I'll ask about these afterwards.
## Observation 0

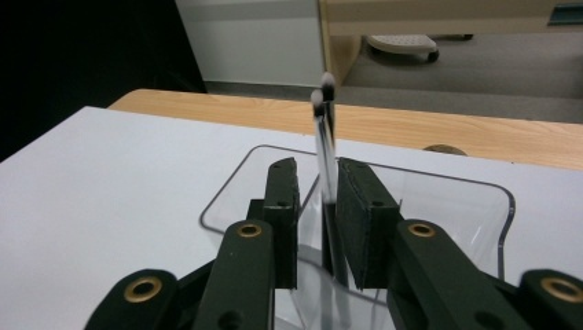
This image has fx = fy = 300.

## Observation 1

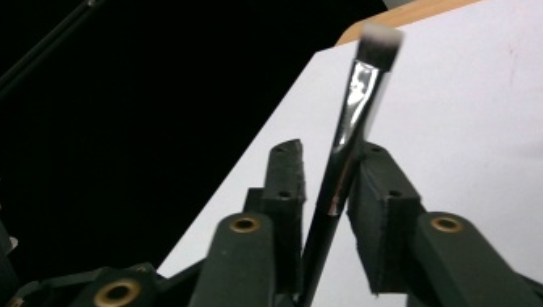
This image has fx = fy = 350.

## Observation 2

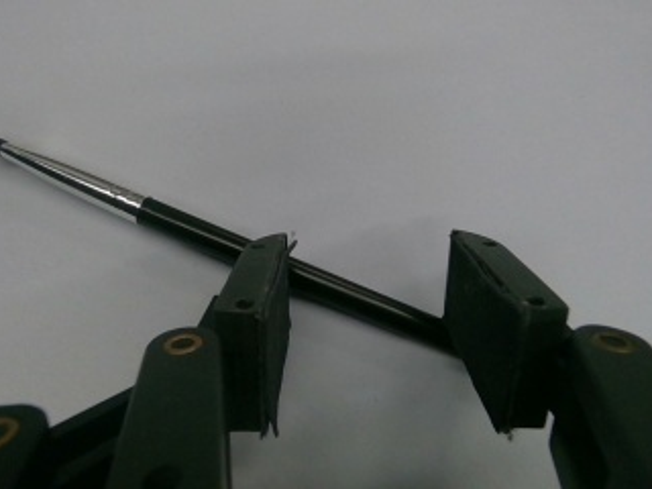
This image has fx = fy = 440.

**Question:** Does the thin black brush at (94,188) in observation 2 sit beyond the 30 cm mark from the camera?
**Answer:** No.

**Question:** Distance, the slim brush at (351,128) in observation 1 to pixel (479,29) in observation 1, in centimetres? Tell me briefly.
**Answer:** 33.7 cm

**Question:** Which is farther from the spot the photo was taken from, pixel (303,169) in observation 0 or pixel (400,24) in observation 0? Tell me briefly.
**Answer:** Pixel (400,24) in observation 0 is the more distant one.

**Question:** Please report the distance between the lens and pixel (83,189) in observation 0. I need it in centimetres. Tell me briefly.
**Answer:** Roughly 34.0 cm.

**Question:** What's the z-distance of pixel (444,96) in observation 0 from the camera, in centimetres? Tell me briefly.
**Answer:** Pixel (444,96) in observation 0 sits about 137.7 cm away.

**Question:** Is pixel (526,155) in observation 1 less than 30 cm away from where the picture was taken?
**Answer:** Yes.

